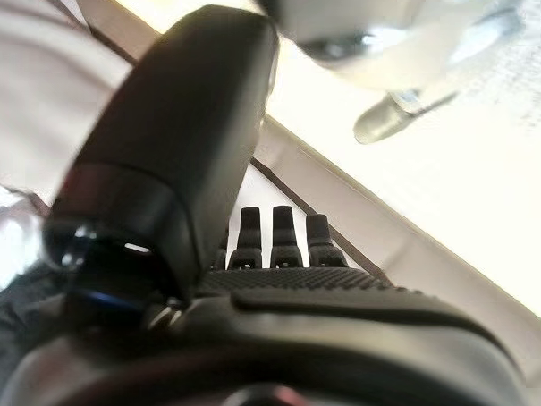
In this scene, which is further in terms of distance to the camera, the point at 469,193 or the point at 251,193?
the point at 469,193

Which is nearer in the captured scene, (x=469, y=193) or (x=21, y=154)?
(x=21, y=154)

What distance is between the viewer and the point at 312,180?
47.1 centimetres

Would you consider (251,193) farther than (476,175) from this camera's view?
No

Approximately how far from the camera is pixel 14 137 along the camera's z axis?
37.8 cm

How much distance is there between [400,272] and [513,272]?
0.349 metres

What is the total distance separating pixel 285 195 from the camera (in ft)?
1.427

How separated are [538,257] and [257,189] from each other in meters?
0.593

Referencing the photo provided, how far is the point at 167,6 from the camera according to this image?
725 mm

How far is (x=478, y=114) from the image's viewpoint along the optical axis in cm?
55.3

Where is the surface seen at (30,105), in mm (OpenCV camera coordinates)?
(-369, -150, 384)

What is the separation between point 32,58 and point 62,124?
0.151 meters

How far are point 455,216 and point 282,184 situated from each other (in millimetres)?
415

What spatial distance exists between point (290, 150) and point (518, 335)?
0.450m

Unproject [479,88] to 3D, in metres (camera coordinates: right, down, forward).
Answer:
(0.390, -0.214, 0.541)

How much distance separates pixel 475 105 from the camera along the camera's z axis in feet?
1.807

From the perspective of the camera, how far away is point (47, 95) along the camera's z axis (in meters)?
0.391

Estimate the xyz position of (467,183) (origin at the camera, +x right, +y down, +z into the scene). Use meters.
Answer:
(0.400, -0.040, 0.594)

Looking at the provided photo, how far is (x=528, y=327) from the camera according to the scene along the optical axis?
446 mm

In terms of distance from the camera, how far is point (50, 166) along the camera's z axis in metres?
0.364

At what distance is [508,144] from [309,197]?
409 mm
